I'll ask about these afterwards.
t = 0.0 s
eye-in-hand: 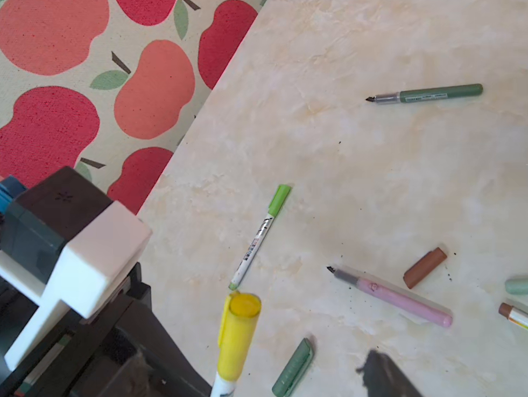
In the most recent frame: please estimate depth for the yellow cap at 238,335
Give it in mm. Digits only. 136
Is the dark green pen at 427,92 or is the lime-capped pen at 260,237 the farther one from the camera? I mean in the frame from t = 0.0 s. lime-capped pen
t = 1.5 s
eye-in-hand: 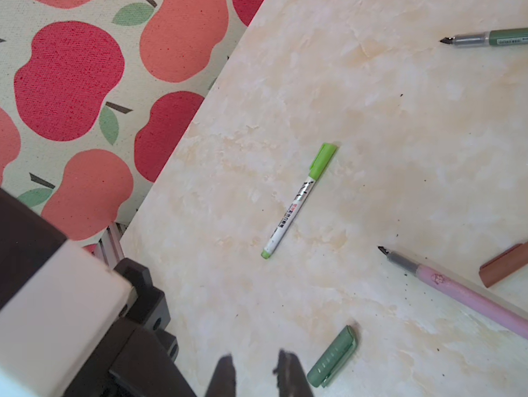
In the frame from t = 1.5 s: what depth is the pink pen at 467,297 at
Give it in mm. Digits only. 272
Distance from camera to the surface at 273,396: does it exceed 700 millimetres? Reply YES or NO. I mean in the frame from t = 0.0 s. NO
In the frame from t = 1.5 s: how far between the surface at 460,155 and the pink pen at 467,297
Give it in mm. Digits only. 109
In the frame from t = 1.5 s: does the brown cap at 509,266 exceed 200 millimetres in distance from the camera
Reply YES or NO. YES
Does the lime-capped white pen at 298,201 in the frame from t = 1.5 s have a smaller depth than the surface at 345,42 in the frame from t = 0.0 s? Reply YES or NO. YES
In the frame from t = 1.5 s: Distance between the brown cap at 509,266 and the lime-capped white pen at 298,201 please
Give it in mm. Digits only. 199
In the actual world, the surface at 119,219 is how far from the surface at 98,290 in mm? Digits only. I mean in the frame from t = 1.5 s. 674
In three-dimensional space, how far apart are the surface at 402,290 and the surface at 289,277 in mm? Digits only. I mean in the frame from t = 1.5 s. 119
